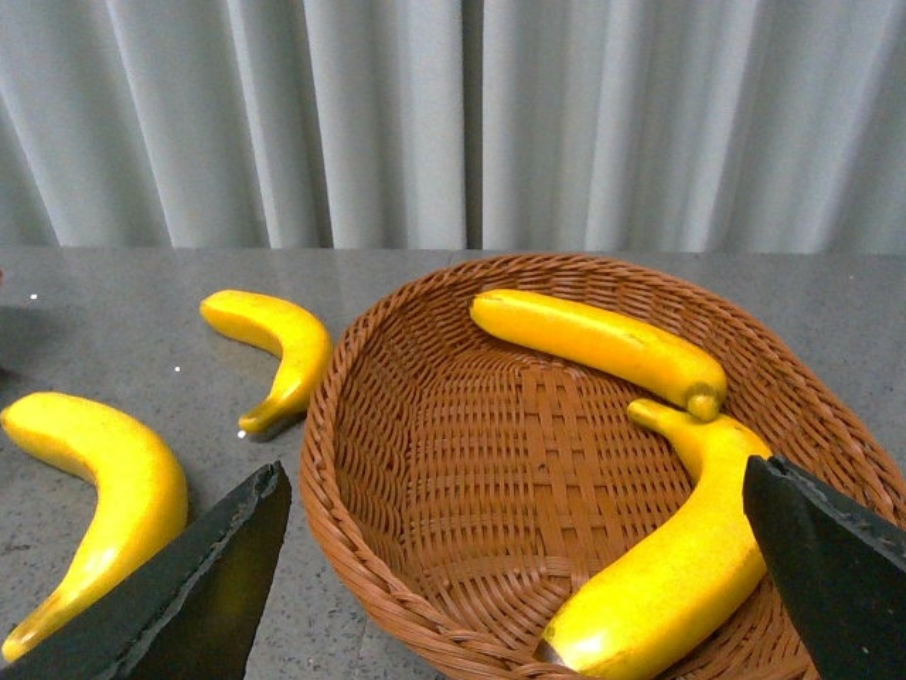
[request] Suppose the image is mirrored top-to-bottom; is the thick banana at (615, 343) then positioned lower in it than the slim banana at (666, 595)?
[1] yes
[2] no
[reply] [1]
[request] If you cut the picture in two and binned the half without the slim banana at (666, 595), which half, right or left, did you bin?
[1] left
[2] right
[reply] [1]
